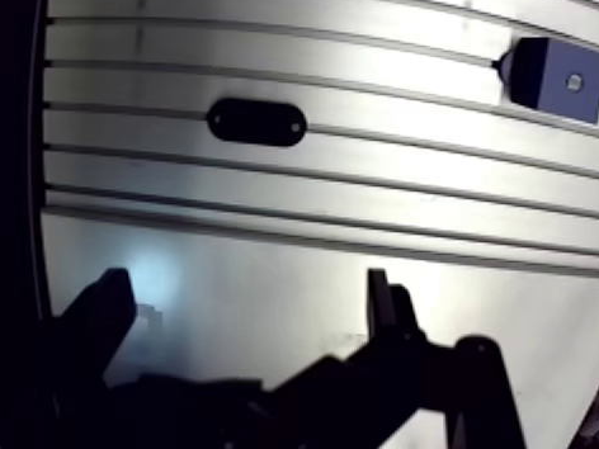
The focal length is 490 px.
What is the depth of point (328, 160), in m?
0.52
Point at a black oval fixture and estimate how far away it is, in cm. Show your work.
Location: (265, 123)
Endpoints: (207, 117), (307, 127)
Span in pixels = √((307 - 207)² + (127 - 117)²) = 100 px
Real span ≈ 10.6 cm
Depth = focal length × real span / span in pixels = 490 × 10.6 / 100 = 51.9 cm
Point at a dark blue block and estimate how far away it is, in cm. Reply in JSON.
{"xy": [553, 70], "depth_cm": 41.9}
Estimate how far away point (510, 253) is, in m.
0.56
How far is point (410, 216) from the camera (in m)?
0.54
